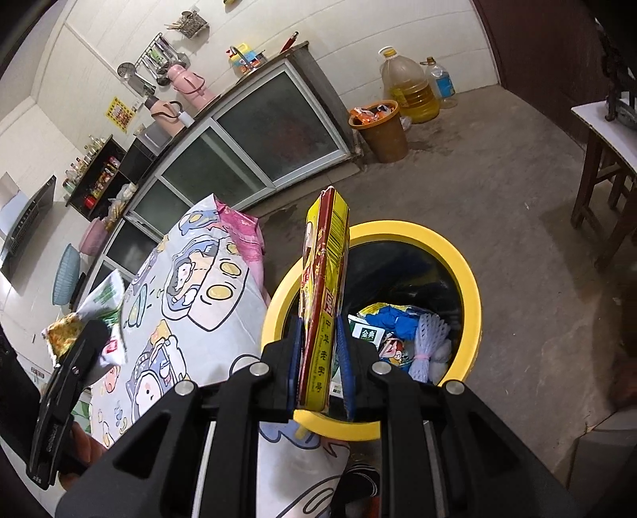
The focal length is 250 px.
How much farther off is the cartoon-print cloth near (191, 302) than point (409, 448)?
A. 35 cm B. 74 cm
A
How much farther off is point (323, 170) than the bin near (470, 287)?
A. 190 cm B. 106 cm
B
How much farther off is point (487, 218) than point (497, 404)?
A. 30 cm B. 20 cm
A
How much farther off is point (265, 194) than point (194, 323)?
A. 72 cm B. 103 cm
B
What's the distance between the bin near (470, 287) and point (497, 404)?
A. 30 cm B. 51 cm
B
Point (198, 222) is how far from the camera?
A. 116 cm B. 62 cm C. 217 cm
B
